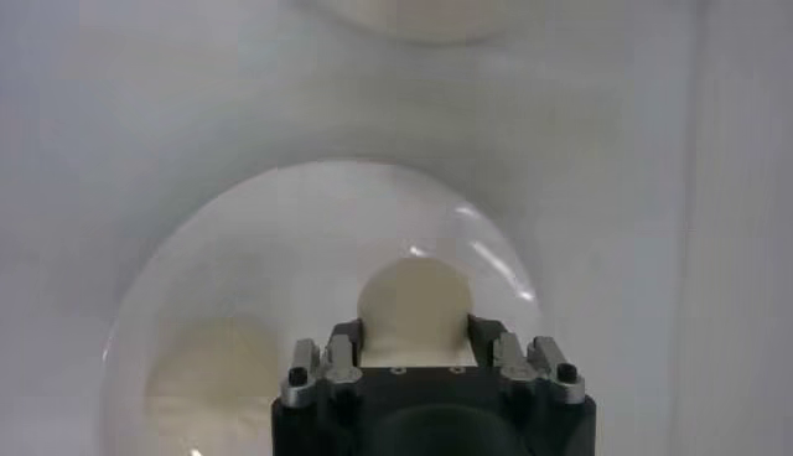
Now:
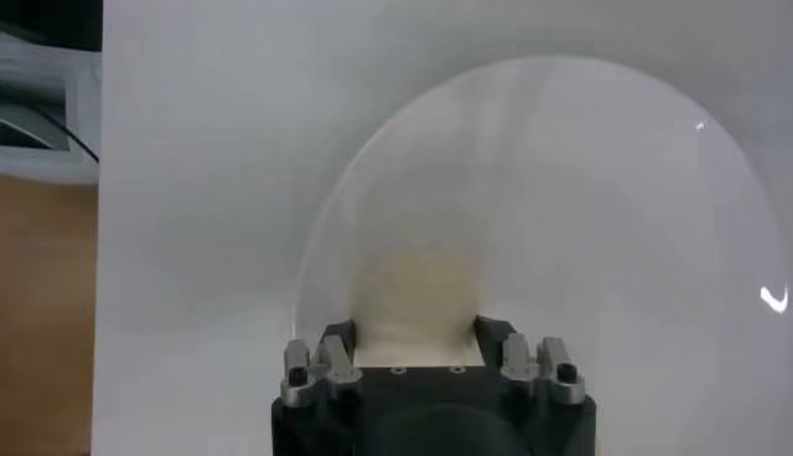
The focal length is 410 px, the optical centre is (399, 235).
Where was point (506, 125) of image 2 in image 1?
[301, 215]
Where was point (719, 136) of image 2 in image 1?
[481, 221]
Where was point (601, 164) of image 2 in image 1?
[390, 243]
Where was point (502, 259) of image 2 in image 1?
[306, 325]
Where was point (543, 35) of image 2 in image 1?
[341, 136]
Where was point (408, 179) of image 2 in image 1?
[213, 262]
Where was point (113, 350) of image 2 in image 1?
out of view
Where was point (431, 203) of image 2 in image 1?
[238, 281]
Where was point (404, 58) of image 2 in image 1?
[216, 157]
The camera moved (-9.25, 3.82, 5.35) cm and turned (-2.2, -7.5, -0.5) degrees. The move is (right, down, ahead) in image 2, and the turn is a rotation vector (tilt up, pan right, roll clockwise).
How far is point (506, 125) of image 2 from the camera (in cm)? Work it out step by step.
Same point in image 1: (301, 215)
Lens distortion: small
Corrected for the turn = (301, 215) rotated by (2.2, 7.5, 0.5) degrees = (356, 199)
Parallax in x = 356 - 506 = -150 px
Pixels from centre = 356 - 399 = -43 px
Depth = (focal length * move right - pixels from centre * move ahead) / parallax = (410 * (-9.25) - (-43) * 5.35) / (-150) = (-3792.5 - (-230.05)) / (-150) = -3562.45 / (-150) = 23.7 cm
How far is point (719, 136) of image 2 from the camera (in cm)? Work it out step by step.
Same point in image 1: (481, 221)
Lens distortion: small
Corrected for the turn = (481, 221) rotated by (2.2, 7.5, 0.5) degrees = (539, 205)
Parallax in x = 539 - 719 = -180 px
Pixels from centre = 539 - 399 = 140 px
Depth = (focal length * move right - pixels from centre * move ahead) / parallax = (410 * (-9.25) - 140 * 5.35) / (-180) = (-3792.5 - 749) / (-180) = -4541.5 / (-180) = 25.2 cm
